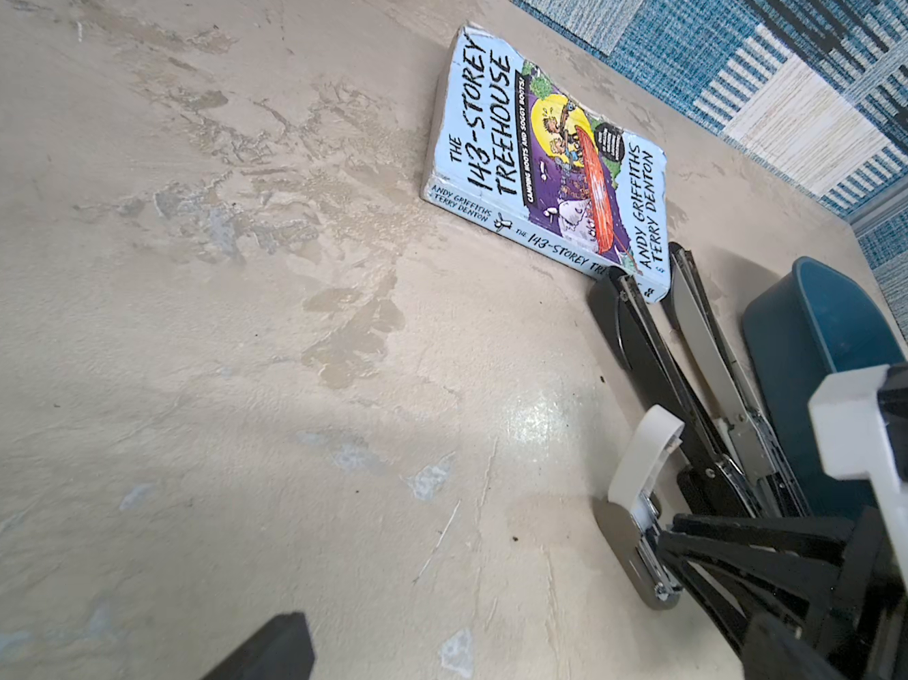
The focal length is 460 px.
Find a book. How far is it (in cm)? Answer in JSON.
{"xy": [537, 168], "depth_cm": 32.2}
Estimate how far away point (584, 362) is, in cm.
30.5
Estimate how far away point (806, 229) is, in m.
0.645
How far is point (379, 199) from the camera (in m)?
0.270
